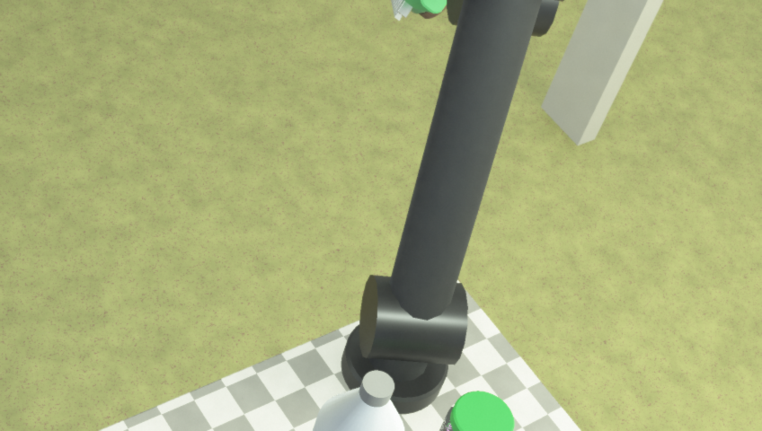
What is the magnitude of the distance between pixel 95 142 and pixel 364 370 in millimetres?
1606

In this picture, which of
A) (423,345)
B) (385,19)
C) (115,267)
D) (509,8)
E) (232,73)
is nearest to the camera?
(509,8)

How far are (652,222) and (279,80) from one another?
3.372ft

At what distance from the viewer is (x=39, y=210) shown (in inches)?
107.55

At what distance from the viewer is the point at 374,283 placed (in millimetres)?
1430

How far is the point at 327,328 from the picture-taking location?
2695 millimetres

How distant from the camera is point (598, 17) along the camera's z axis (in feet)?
10.08

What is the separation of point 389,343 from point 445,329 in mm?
66

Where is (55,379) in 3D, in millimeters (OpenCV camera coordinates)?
(-649, 327, 2458)

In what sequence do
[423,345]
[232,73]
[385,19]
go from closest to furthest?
[423,345]
[232,73]
[385,19]

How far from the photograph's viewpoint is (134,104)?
3.02 m

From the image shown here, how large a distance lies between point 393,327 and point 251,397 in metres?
0.20

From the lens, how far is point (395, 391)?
1473 millimetres

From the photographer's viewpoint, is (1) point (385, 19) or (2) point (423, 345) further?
(1) point (385, 19)

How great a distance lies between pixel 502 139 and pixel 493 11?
2.05 m

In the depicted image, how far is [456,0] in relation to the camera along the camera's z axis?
55.71 inches

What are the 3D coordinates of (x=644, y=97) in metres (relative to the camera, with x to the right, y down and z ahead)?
(0.746, -0.334, 3.489)

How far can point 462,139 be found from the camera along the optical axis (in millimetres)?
1273

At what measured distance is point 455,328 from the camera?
4.646 ft

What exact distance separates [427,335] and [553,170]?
1849 mm

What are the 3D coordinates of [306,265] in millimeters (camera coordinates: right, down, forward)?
(-168, 113, 2800)

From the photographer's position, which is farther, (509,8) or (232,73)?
(232,73)
